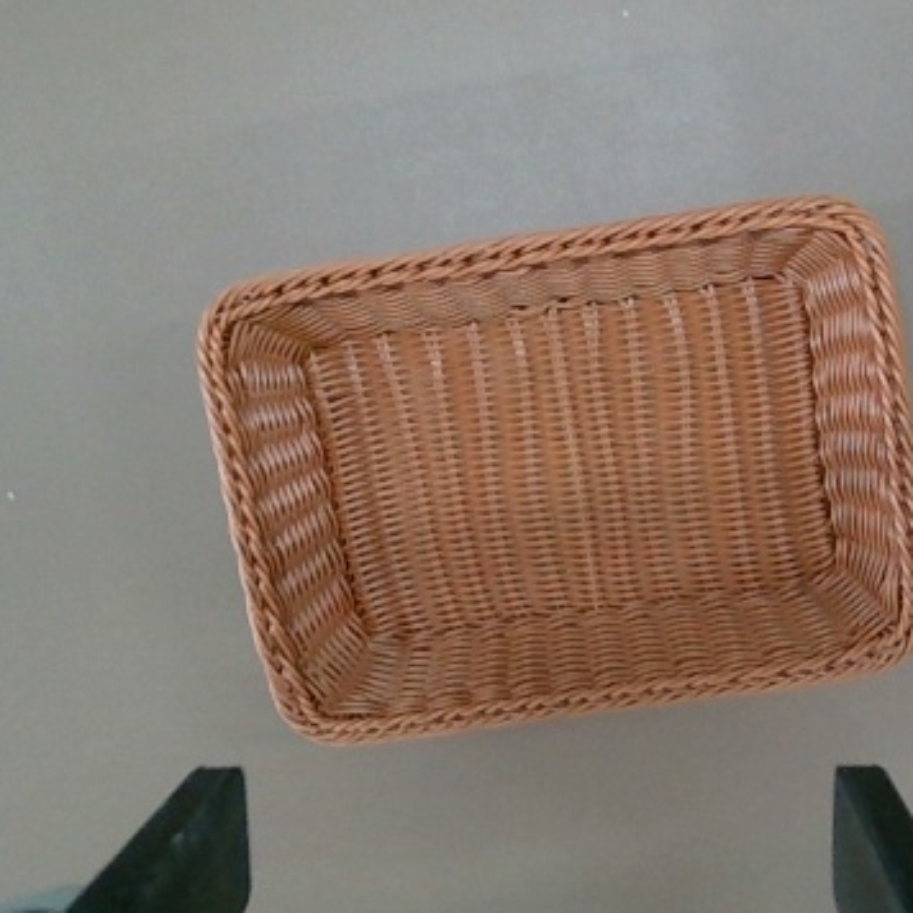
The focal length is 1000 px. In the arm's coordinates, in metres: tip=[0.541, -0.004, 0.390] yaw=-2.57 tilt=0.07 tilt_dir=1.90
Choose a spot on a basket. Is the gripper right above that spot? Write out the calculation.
Basket: pixel (868, 429)
Where the gripper would land: (599, 412)
Offset right in the picture ≈ 0.138 m
Offset up in the picture ≈ -0.005 m
Picture right, in the arm's axes = (cos(yaw), sin(yaw)) = (cos(-2.57), sin(-2.57)) = (-0.841, -0.541)
Picture up, in the arm's axes = (-sin(yaw), cos(yaw)) = (0.541, -0.841)
Move = offset right * picture right + offset up * picture up = 0.138 * (-0.841, -0.541) + (-0.005) * (0.541, -0.841) = (-0.119, -0.070) m
Goal = tip + move = (0.541, -0.004) + (-0.119, -0.070) = (0.422, -0.074) m
Distance to move = sqrt((-0.119)^2 + (-0.070)^2) = 0.138 m
Lined up (within 0.02 m)? 0.138 >= 0.02, so no
